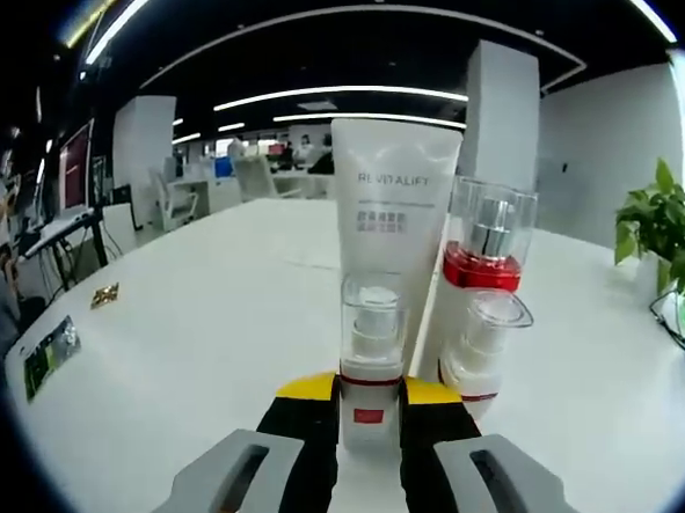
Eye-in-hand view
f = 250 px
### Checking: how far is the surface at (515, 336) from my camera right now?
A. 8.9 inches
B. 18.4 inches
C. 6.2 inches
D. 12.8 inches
A

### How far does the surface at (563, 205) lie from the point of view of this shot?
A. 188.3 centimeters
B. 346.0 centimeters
A

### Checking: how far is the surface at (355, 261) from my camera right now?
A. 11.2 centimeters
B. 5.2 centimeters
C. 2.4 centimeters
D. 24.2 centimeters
A

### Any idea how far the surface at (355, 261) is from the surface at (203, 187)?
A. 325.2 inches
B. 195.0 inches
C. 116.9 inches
C

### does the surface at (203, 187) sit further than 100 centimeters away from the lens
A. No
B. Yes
B

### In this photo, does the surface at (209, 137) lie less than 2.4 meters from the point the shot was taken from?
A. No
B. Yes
A

